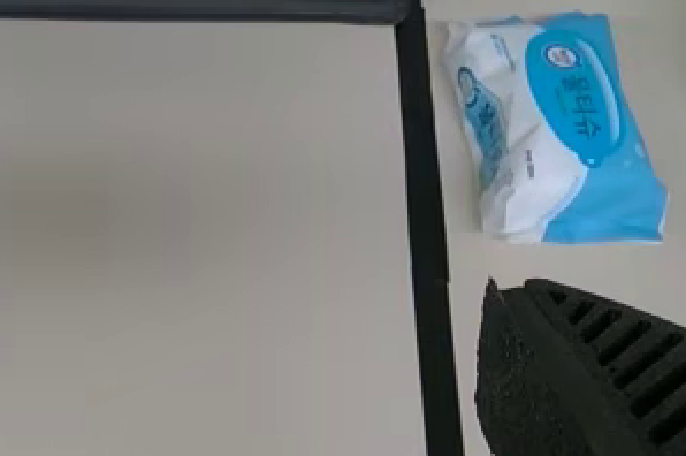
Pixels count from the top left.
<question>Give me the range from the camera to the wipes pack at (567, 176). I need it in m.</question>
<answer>Depth: 0.439 m.</answer>
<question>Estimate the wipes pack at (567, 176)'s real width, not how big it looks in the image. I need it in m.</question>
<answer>About 0.078 m.</answer>
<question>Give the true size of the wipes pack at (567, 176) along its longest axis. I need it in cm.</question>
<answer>Probably 11.7 cm.</answer>
